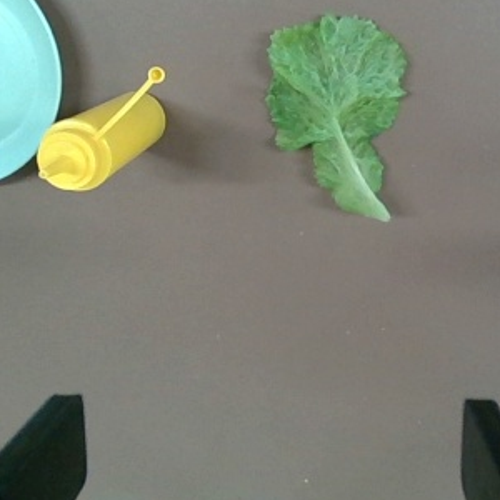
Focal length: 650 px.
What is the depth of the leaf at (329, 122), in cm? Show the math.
Real size ≈ 13.7 cm
Edges: (322, 186), (343, 17)
Size in the image = √((343 − 322)² + (186 − 17)²) = 170 px
Depth = focal length × real size ÷ size in the image = 650 × 13.7 ÷ 170 = 52.4 cm
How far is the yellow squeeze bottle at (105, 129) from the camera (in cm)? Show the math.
Real size ≈ 4.2 cm
Edges: (94, 109), (125, 164)
Size in the image = √((125 − 94)² + (164 − 109)²) = 63 px
Depth = focal length × real size ÷ size in the image = 650 × 4.2 ÷ 63 = 43.3 cm
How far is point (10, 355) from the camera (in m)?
0.608
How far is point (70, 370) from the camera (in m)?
0.611
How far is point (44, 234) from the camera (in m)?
0.575
